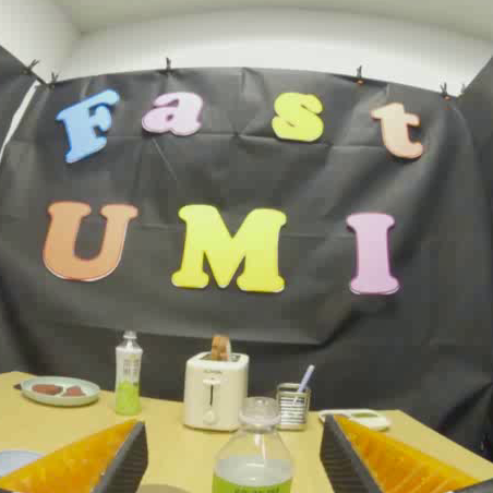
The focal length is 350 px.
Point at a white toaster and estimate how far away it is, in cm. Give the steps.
Pixel: (216, 377)
Edges: (184, 389), (246, 392)
Size in pixels = √((246 − 184)² + (392 − 389)²) = 62 px
Real size ≈ 12.2 cm
Depth = focal length × real size / size in pixels = 350 × 12.2 / 62 = 68.9 cm
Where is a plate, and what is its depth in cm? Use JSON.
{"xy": [67, 383], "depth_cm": 80.3}
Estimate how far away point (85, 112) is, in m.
1.15
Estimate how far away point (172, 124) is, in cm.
110.7
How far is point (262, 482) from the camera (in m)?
0.18
